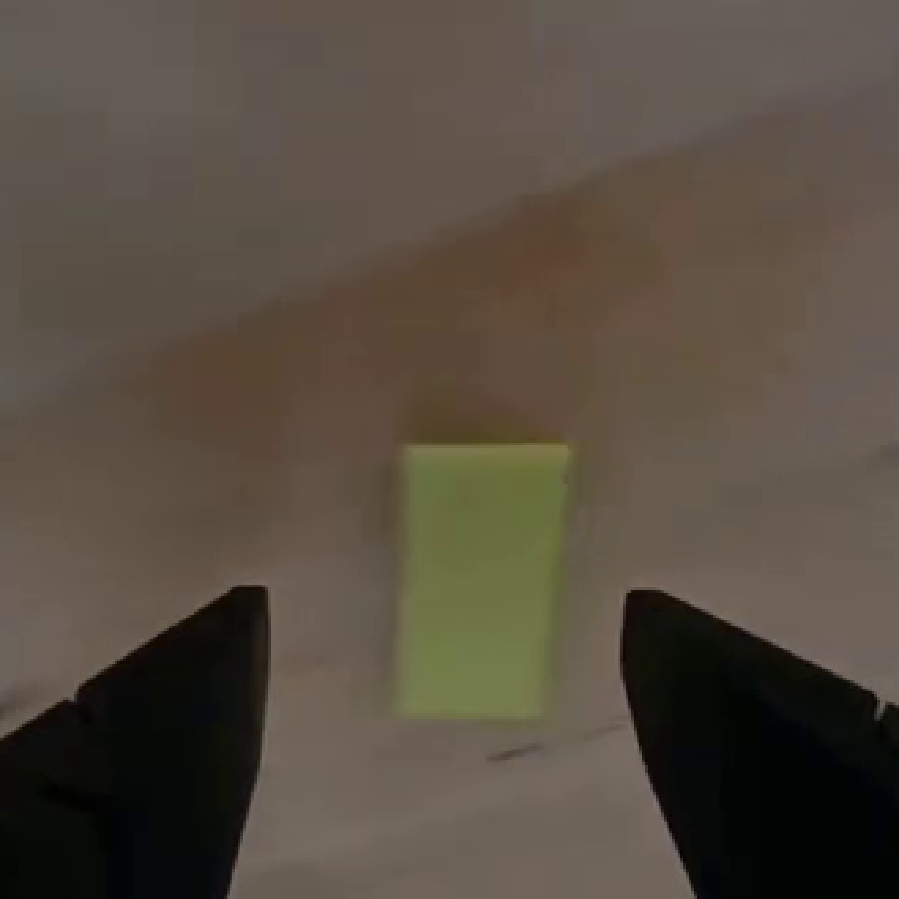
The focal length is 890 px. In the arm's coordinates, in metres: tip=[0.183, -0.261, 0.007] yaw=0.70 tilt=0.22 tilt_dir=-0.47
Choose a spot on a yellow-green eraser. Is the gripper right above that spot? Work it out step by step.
Yellow-green eraser: pixel (485, 575)
Where the gripper would land: (440, 567)
Gap right in the image ≈ 0.006 m
Gap up in the image ≈ -0.001 m
Image right, in the arm's axes = (cos(yaw), sin(yaw)) = (cos(0.70), sin(0.70)) = (0.765, 0.644)
Image up, in the arm's axes = (-sin(yaw), cos(yaw)) = (-0.644, 0.765)
Move = gap right · image right + gap up · image up = 0.006 · (0.765, 0.644) + (-0.001) · (-0.644, 0.765) = (0.005, 0.003) m
Target = tip + move = (0.183, -0.261) + (0.005, 0.003) = (0.188, -0.258) m
Distance to move = √(0.005² + 0.003²) = 0.006 m
Lined up (within 0.02 m)? 0.006 < 0.02, so yes
